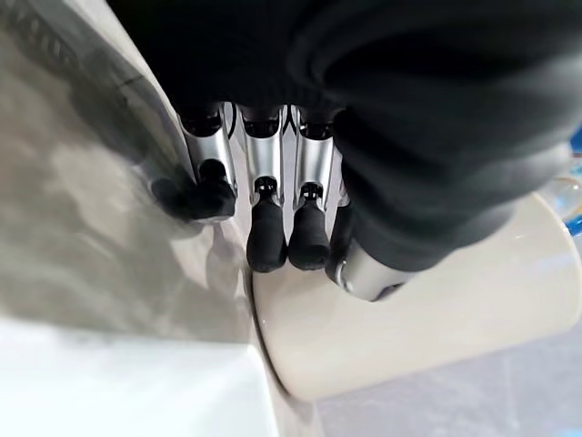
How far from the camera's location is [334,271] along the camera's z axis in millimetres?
114

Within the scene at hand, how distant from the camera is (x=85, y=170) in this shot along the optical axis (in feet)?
0.212

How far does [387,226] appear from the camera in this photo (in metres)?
0.070

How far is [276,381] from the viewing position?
0.153 m

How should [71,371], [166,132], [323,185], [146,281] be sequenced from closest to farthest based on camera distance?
[71,371] → [146,281] → [166,132] → [323,185]

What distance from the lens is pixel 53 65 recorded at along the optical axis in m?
0.064

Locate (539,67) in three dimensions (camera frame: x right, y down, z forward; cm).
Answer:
(3.7, -2.5, 4.4)

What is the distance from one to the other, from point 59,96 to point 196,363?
0.253 ft

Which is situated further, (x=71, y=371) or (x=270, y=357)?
(x=270, y=357)

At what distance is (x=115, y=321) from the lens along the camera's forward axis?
61 mm

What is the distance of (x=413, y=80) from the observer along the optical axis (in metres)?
0.049

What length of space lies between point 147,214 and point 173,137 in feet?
0.161

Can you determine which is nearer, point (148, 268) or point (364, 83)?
point (364, 83)

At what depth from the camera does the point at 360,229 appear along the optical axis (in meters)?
0.082

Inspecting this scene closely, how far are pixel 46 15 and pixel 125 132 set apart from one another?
0.098ft

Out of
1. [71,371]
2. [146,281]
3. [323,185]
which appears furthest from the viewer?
[323,185]

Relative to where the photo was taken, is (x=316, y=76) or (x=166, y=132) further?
(x=166, y=132)

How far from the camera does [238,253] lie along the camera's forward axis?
0.160 meters

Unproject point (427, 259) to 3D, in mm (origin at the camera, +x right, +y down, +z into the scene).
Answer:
(35, 7, 76)

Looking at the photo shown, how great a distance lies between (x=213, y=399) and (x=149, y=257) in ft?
0.160

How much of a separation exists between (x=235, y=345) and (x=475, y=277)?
11.0 centimetres

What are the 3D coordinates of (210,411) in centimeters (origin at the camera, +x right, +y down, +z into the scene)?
(-2.6, 5.4, 8.7)

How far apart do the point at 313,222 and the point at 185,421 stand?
0.278 ft
